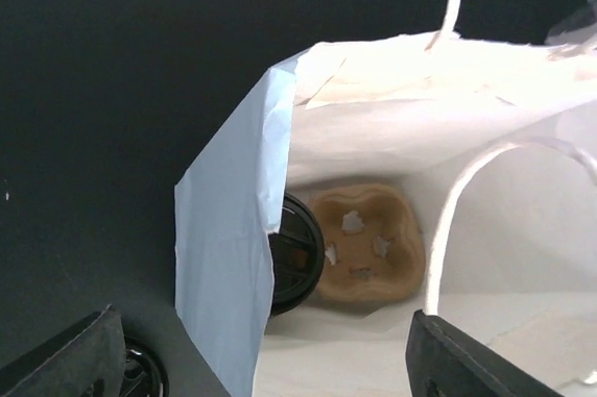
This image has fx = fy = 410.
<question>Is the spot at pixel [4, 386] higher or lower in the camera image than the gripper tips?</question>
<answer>Lower</answer>
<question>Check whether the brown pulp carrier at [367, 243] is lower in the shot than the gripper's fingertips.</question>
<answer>No</answer>
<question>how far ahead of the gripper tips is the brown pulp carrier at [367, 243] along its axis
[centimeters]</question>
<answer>27.0 centimeters</answer>
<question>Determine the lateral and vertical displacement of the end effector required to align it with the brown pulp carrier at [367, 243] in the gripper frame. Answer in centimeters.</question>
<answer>Right: 9.7 centimeters, down: 14.6 centimeters</answer>
